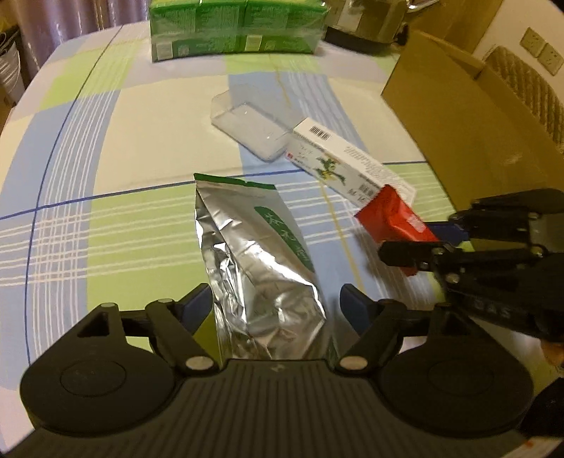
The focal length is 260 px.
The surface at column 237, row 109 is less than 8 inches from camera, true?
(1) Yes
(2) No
(2)
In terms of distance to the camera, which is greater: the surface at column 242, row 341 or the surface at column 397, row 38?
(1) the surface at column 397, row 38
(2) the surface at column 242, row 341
(1)
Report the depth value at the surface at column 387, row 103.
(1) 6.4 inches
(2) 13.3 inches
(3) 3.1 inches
(2)
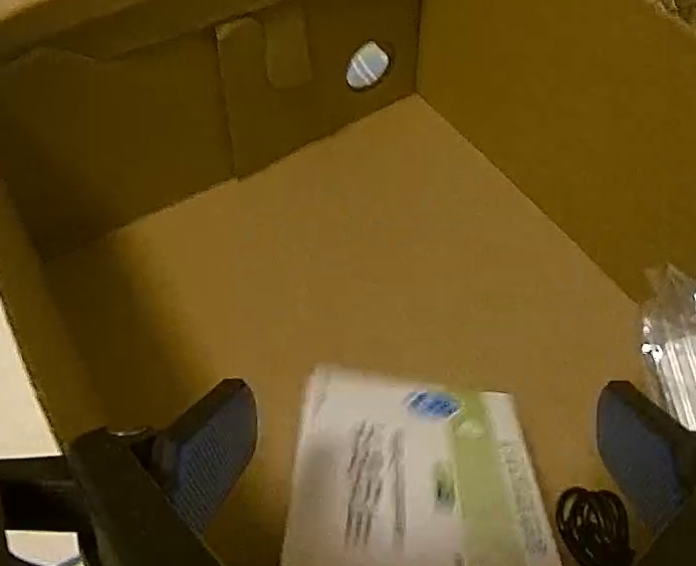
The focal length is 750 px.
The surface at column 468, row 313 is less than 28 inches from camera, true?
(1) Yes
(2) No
(1)
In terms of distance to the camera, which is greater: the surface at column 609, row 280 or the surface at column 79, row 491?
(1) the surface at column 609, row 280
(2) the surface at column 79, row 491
(1)
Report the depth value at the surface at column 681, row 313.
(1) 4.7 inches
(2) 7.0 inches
(2)
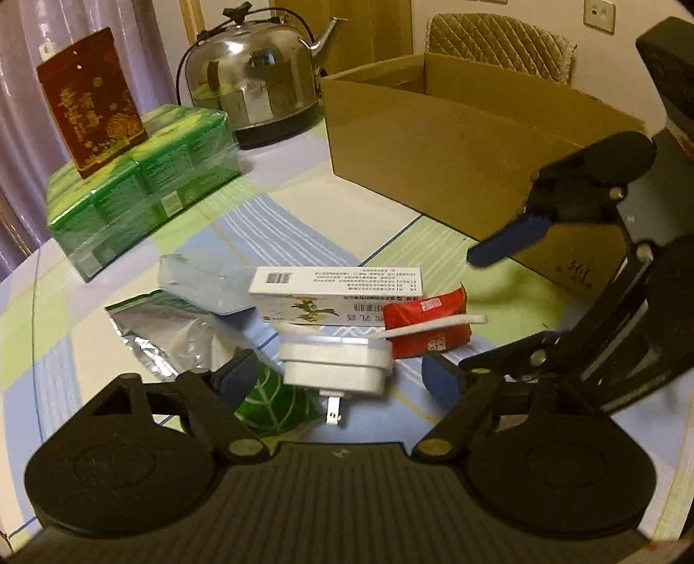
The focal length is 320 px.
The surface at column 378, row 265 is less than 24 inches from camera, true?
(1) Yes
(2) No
(1)
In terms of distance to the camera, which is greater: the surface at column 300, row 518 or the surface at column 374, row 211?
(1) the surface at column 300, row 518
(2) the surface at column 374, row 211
(2)
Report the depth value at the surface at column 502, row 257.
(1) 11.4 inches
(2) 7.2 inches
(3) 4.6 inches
(2)
